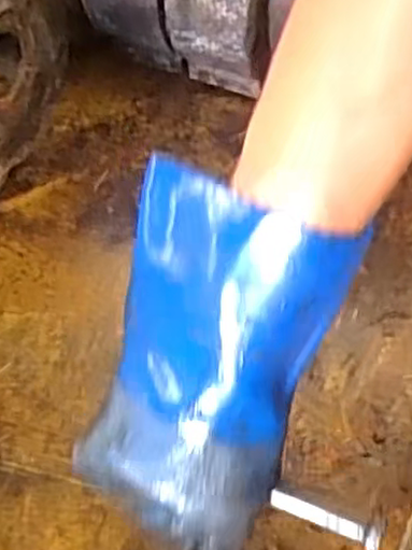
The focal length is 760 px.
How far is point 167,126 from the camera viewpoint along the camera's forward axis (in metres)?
0.866

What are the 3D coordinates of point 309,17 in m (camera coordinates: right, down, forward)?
(0.039, -0.095, 0.287)

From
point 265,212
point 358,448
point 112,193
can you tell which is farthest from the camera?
point 112,193

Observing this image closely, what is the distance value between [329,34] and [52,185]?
0.573 meters

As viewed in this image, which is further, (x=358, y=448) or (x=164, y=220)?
(x=358, y=448)

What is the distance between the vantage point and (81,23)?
861mm

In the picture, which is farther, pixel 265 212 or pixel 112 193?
pixel 112 193

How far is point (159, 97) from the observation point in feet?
2.914

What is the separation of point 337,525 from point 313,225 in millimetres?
159

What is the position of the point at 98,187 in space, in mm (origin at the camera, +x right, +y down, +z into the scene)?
(-112, -90, 811)

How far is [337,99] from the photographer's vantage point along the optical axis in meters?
0.285

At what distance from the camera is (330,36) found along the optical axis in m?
0.282

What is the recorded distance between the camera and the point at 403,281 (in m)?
0.714

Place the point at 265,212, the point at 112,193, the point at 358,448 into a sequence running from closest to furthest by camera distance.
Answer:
the point at 265,212, the point at 358,448, the point at 112,193

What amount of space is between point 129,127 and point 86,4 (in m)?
0.132

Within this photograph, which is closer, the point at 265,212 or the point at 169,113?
the point at 265,212

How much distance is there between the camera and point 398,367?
663 mm

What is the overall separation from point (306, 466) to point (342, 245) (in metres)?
0.350

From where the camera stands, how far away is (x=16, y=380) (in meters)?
0.682

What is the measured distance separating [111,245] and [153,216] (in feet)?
1.434

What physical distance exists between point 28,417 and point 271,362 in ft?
1.276

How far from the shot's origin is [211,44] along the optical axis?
0.790m

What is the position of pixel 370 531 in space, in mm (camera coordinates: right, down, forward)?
(81, 126, 361)
